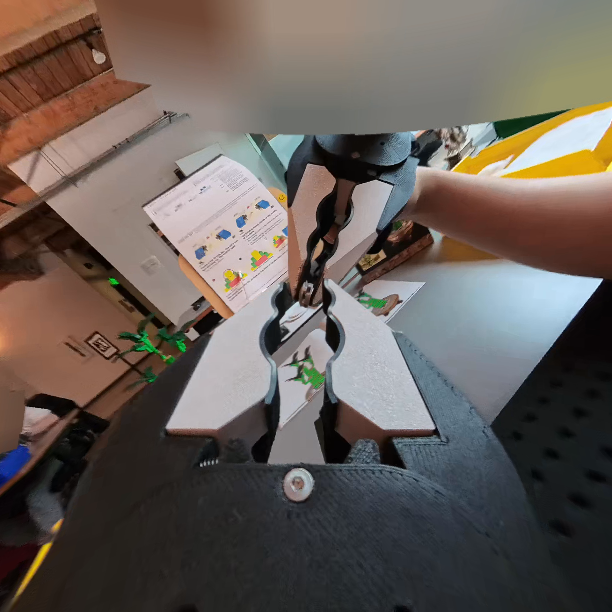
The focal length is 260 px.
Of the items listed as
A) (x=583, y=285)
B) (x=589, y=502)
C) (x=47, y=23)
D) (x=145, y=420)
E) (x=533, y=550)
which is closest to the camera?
(x=533, y=550)

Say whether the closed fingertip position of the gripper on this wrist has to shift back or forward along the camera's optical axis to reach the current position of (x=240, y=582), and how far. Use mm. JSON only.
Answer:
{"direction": "back", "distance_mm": 113}

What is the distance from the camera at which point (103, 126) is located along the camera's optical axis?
3.72 meters

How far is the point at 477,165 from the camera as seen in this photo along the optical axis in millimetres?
631

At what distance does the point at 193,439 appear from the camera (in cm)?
6.2

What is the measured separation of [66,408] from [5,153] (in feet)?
10.01

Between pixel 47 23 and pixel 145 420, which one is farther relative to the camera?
pixel 47 23

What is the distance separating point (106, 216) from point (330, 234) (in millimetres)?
4938

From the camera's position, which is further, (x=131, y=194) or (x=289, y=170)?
(x=131, y=194)

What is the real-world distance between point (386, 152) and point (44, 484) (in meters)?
2.83

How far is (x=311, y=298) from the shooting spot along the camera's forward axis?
16.4cm

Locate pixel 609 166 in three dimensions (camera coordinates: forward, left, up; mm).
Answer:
(367, -435, 199)

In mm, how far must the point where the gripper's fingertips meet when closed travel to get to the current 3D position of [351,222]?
56

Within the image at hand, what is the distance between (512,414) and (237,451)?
276mm

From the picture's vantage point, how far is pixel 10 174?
3.56 m

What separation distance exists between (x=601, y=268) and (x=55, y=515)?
9.792ft

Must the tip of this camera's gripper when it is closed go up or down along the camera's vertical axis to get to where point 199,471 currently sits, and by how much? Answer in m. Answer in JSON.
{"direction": "down", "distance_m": 0.048}

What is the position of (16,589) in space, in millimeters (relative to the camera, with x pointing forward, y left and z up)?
(1841, 2079, -2033)

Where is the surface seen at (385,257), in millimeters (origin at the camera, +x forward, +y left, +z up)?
(634, -196, 121)

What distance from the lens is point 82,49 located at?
109.88 inches

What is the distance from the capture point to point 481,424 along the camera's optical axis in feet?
0.21

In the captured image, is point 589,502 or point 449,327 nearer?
point 589,502

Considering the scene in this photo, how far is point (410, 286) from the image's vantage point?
0.53 metres

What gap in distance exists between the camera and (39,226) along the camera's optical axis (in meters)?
4.85

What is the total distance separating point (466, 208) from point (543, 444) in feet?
0.70

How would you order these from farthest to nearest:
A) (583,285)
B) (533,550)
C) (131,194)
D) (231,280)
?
(131,194) → (231,280) → (583,285) → (533,550)

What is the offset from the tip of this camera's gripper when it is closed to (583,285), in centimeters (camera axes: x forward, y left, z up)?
(15.5, -33.3, 1.0)
